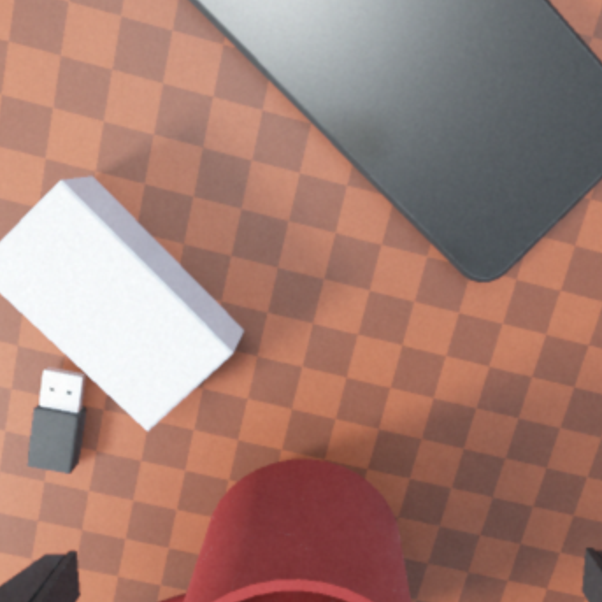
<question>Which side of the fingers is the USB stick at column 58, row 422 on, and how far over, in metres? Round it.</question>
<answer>Just about 0.09 m left.</answer>
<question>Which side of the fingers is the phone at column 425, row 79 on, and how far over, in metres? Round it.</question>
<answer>Just about 0.03 m right.</answer>
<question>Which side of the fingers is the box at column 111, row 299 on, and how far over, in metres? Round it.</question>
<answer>Just about 0.06 m left.</answer>
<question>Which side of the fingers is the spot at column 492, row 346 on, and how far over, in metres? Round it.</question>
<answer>Just about 0.05 m right.</answer>
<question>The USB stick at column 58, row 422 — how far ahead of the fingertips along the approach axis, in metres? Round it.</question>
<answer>Approximately 0.12 m.</answer>
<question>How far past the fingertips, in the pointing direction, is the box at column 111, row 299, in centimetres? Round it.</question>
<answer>Something like 9 cm.</answer>
